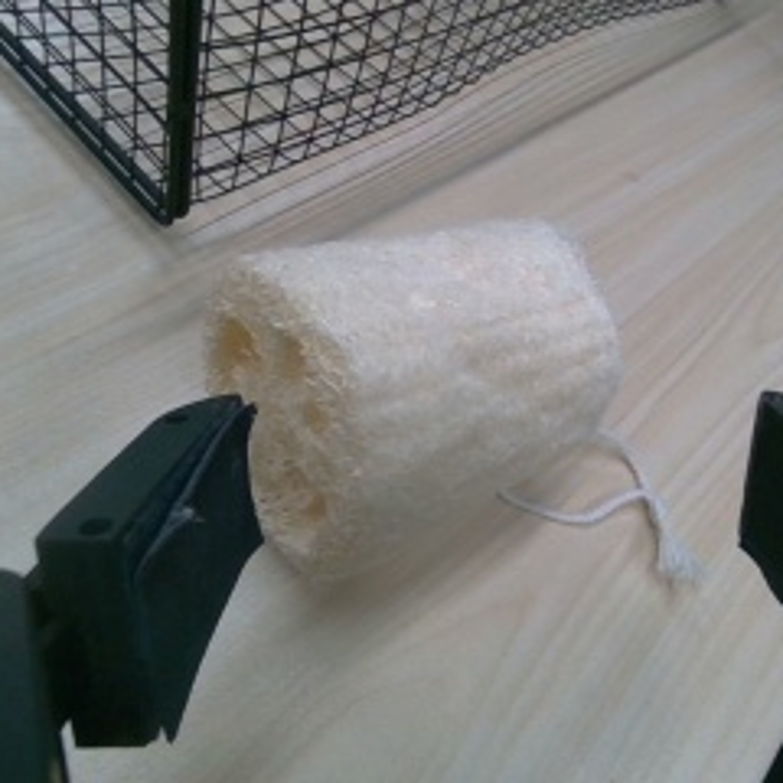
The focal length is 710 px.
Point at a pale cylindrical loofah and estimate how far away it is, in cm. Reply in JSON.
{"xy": [419, 350], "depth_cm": 12.7}
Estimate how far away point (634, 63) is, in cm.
33.1
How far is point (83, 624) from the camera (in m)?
0.063
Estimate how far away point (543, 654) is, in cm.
16.7
